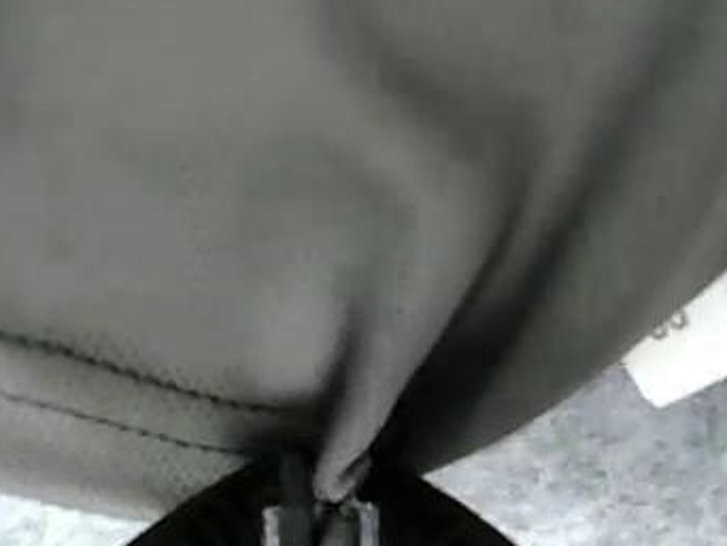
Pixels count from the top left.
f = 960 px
> Estimate the distance from the camera to the spot at (651, 298). No need to be exact.
11 cm
> Estimate the distance from the camera to the white label at (702, 338). No need to be exact.
11 cm
> Estimate the distance from the camera to the spot at (711, 134). No need to be exact.
10 cm
> Estimate the distance from the camera to the spot at (18, 270). No need to be exact.
11 cm
